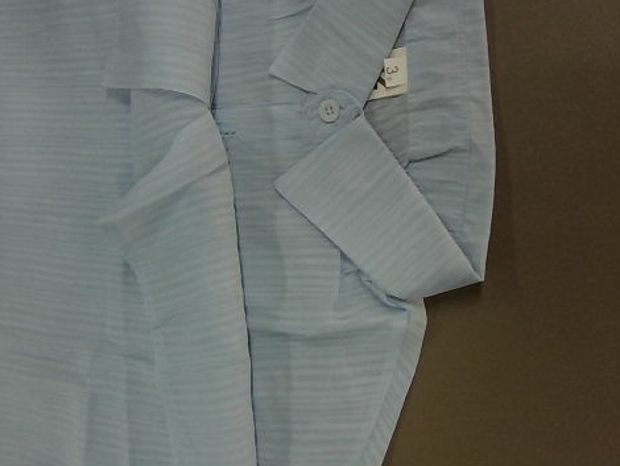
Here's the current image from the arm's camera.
depth from camera for the point at <86, 65>
Give it in mm. Just the number.
=> 393
depth from camera for the point at <439, 383>
Give it in mm. Just the number.
=> 317
depth from camera for the point at <492, 205>
Give it in mm. Just the number.
=> 309
depth from camera for the point at <366, 174>
Give it in mm. Just the number.
=> 329
